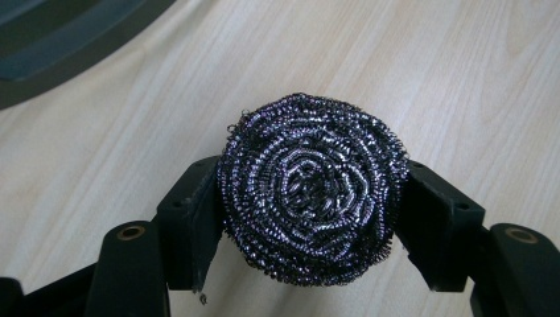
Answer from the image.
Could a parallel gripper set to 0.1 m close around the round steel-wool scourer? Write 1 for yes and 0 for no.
1
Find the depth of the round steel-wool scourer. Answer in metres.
0.080
